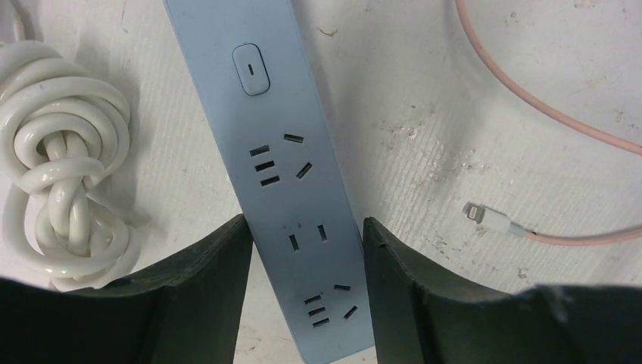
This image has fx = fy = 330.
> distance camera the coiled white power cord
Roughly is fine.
135 mm
